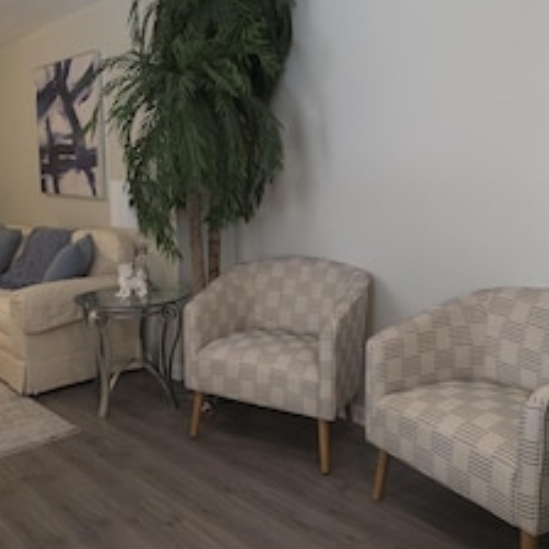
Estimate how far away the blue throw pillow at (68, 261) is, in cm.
395.0
